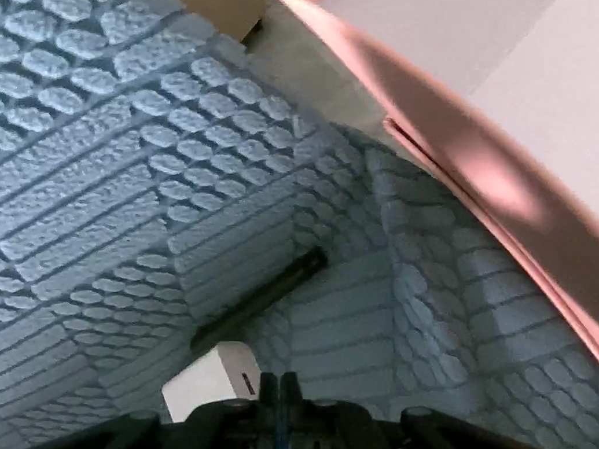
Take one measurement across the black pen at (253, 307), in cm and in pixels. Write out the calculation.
Real size ≈ 10.4 cm
Opposite edges: (192, 352), (326, 255)
Apparent size = √((326 − 192)² + (352 − 255)²) = 165 px
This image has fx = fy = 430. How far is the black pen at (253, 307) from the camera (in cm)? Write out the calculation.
Distance = focal length × real size ÷ apparent size = 430 × 10.4 ÷ 165 = 27.1 cm
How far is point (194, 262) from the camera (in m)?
0.22
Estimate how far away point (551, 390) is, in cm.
19.7
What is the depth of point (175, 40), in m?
0.13
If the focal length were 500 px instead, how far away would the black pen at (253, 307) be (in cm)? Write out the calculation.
Distance = focal length × real size ÷ apparent size = 500 × 10.4 ÷ 165 = 31.5 cm
